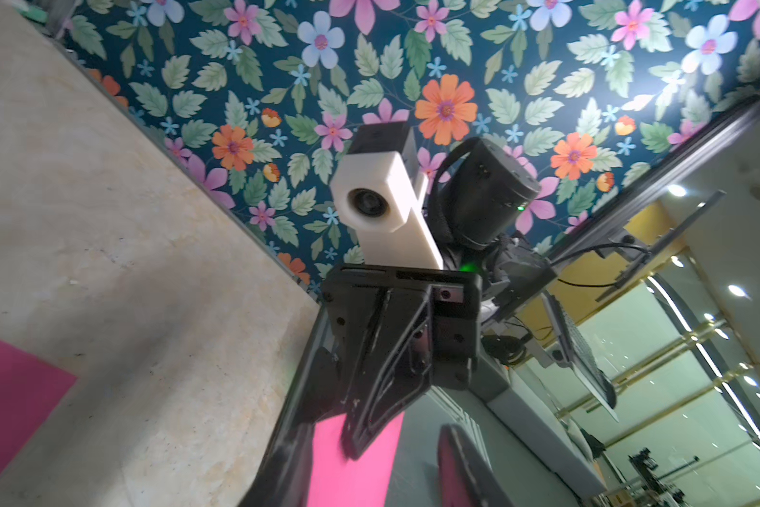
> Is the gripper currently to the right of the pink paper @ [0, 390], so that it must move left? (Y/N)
Y
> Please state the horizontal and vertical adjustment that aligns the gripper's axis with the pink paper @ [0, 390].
left by 29.0 cm, down by 10.6 cm
